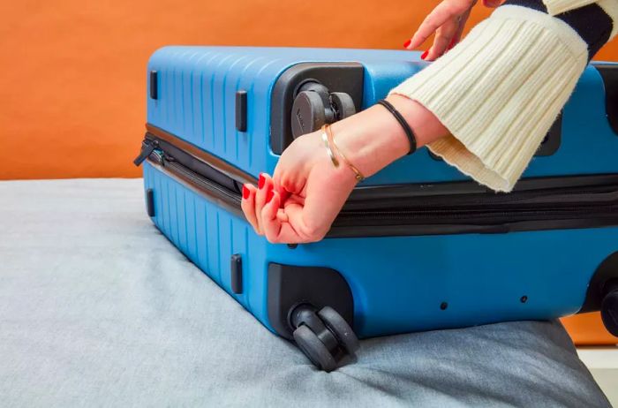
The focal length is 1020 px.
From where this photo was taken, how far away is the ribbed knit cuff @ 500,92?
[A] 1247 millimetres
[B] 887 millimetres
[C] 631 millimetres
[B]
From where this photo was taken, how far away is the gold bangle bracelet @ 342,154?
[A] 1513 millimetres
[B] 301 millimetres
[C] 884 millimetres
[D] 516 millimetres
[C]
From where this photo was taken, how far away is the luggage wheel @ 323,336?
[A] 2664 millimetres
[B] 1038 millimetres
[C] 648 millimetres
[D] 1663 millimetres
[B]
